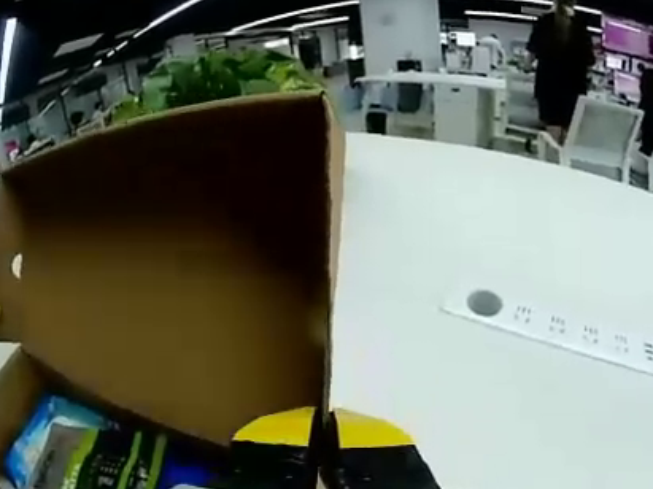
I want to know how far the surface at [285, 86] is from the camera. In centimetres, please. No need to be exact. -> That's 48 cm.
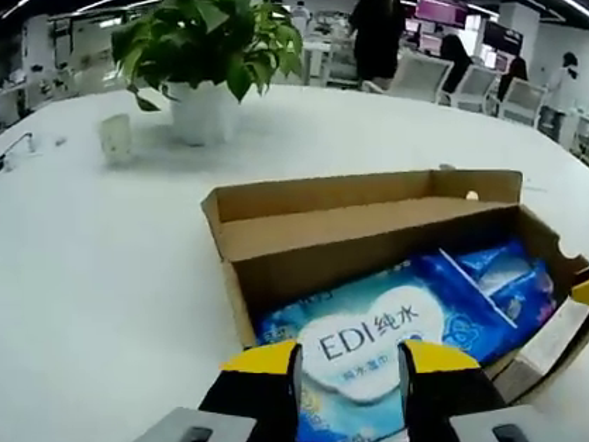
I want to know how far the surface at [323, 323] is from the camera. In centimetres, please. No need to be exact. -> That's 21 cm.
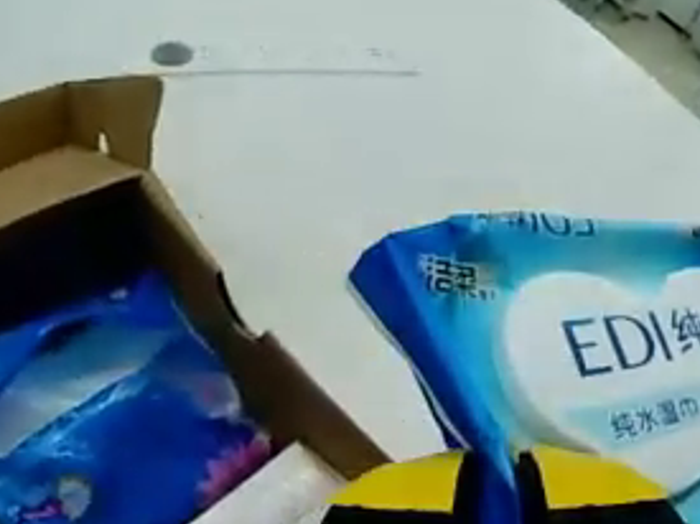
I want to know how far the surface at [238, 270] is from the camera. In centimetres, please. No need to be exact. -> That's 30 cm.
